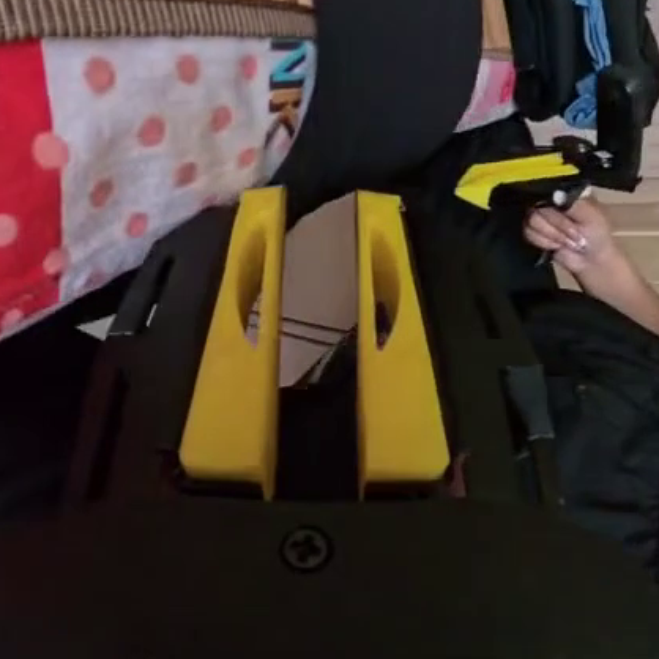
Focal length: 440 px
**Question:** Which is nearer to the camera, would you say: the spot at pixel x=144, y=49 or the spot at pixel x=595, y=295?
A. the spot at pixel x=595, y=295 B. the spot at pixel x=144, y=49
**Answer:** B

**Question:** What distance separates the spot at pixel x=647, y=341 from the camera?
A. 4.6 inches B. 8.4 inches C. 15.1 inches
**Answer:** C

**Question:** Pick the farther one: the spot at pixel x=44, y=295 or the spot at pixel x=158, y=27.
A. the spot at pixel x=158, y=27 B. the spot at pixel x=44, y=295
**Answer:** B

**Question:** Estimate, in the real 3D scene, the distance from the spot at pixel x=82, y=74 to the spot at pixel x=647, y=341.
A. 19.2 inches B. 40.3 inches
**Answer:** A

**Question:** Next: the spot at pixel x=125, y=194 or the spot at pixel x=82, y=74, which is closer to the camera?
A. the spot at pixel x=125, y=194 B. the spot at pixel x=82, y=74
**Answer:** B

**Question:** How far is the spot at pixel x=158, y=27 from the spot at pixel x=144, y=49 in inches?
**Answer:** 0.3 inches

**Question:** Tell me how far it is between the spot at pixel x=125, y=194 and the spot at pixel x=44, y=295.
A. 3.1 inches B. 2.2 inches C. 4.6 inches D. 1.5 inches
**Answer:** D

